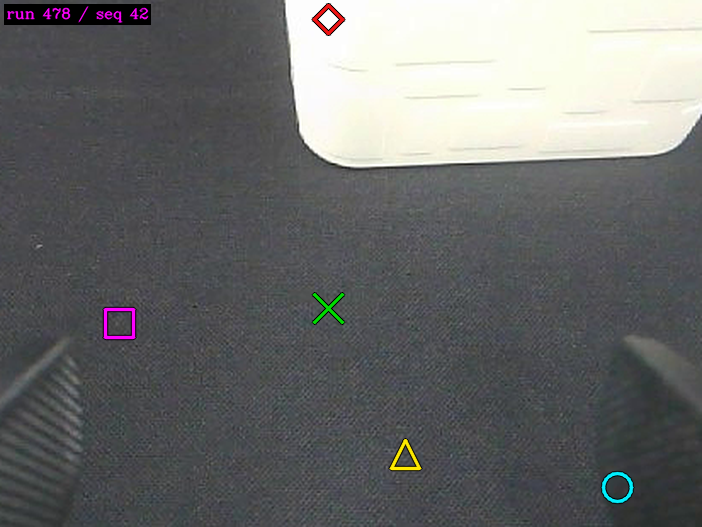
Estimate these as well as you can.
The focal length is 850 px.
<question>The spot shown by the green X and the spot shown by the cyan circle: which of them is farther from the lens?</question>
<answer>The spot shown by the green X</answer>
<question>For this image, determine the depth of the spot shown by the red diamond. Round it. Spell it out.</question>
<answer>Thirteen inches</answer>
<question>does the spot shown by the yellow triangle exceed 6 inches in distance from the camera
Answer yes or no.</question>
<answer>Yes</answer>
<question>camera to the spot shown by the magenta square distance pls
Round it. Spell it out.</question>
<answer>Fifteen inches</answer>
